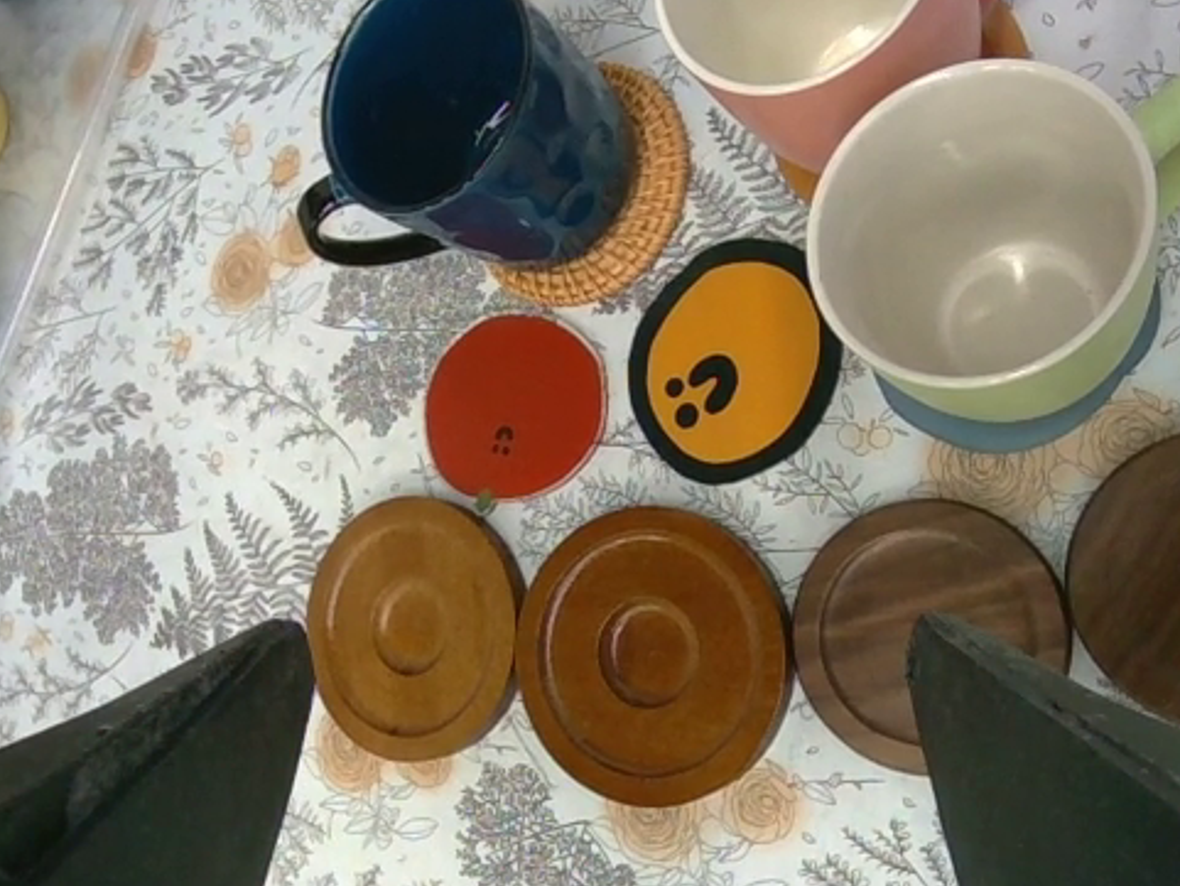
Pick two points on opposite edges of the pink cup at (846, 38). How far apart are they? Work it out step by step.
Actual size ~ 9.0 cm
Edge pixels: (666, 38), (980, 38)
Size in pixels = 980 - 666 = 314 px
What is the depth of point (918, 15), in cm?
26.5
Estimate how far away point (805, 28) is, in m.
0.358
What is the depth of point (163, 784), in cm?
10.2
